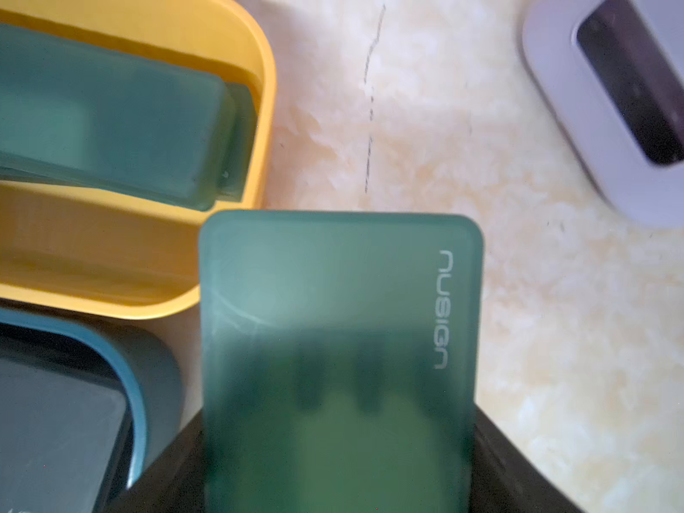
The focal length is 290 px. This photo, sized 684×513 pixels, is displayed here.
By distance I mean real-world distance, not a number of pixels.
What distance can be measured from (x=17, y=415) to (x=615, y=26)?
377 millimetres

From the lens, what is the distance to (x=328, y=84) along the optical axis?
222 millimetres

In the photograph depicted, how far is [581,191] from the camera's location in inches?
9.19

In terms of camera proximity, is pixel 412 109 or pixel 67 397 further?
pixel 412 109

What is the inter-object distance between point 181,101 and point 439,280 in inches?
6.50

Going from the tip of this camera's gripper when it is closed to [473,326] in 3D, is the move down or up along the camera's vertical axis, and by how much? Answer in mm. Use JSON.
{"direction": "up", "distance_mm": 34}

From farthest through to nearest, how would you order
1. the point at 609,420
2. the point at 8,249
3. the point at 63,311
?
1. the point at 609,420
2. the point at 8,249
3. the point at 63,311

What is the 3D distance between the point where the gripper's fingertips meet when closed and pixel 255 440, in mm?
34

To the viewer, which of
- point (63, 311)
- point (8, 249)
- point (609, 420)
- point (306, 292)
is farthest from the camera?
point (609, 420)

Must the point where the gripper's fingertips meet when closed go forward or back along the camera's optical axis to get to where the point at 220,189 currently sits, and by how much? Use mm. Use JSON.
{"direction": "forward", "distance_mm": 75}

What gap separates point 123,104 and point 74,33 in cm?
7.8

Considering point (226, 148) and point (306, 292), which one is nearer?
point (306, 292)

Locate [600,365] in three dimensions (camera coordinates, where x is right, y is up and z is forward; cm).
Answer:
(19.2, -7.6, 22.1)

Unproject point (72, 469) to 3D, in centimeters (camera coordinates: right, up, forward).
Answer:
(-12.8, -9.4, 13.4)

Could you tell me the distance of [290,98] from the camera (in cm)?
21.8

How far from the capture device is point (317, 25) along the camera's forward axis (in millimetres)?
227

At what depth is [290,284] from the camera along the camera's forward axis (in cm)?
6.8

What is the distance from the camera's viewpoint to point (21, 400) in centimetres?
13.4

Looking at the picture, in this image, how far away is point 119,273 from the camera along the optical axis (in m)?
0.189

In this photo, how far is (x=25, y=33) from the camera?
0.150 meters

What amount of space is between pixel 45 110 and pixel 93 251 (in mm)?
81

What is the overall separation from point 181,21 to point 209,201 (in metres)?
0.100

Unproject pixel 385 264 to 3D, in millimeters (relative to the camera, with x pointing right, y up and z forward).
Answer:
(10, -2, 68)

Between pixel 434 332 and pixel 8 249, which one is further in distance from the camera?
pixel 8 249

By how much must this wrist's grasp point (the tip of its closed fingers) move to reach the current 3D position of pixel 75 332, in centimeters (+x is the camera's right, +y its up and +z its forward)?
(-11.9, 1.7, 3.2)

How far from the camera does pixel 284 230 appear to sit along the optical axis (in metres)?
0.068
